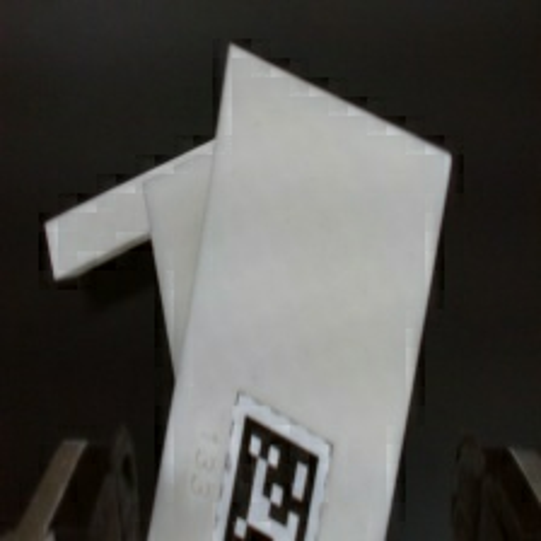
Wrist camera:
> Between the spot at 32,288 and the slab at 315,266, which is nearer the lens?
slab at 315,266
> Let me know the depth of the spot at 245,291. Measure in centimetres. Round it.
10
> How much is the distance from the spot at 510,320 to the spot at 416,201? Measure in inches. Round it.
9
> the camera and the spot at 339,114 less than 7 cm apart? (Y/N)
N
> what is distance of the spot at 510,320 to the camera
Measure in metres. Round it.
0.27
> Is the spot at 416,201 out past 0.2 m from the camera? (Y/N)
N
